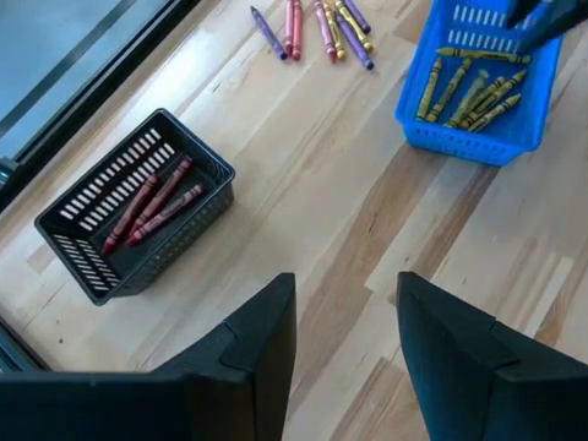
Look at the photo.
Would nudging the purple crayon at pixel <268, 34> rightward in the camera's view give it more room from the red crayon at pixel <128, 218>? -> yes
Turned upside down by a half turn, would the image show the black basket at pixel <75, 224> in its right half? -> yes
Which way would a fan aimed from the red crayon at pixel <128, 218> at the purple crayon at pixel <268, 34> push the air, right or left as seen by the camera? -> right
